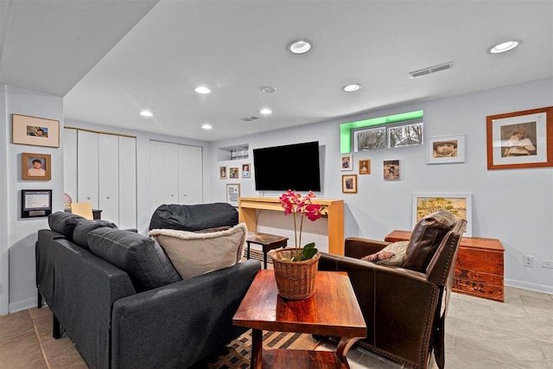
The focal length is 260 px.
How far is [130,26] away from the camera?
5.02 feet

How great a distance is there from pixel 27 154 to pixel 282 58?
2538 millimetres

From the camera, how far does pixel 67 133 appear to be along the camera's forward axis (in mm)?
4352

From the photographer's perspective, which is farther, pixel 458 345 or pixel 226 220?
pixel 226 220

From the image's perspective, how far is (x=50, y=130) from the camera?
2537 mm

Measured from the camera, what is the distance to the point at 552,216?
106 inches

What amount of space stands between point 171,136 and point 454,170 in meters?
5.35

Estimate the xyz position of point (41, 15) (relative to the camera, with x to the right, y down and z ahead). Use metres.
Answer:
(-1.30, -0.93, 1.42)

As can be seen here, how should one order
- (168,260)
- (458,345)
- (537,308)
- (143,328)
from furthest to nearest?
1. (537,308)
2. (458,345)
3. (168,260)
4. (143,328)

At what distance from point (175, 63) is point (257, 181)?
3.28 metres

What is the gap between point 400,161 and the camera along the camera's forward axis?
12.0 ft

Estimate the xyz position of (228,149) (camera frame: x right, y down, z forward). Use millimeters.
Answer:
(-1236, -891, 6602)

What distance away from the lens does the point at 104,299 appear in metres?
1.20

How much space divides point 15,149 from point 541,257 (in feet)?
17.7

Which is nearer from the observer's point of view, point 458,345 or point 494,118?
point 458,345

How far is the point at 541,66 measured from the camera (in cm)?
243

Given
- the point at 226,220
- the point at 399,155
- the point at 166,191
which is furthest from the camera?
the point at 166,191

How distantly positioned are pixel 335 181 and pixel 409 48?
8.08 feet

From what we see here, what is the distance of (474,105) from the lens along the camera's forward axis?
3.11 metres

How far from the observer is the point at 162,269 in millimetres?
1377

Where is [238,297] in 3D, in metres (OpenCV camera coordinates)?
(-0.24, 0.71, 1.61)

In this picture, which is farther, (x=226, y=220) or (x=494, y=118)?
(x=226, y=220)

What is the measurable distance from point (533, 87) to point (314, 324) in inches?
140
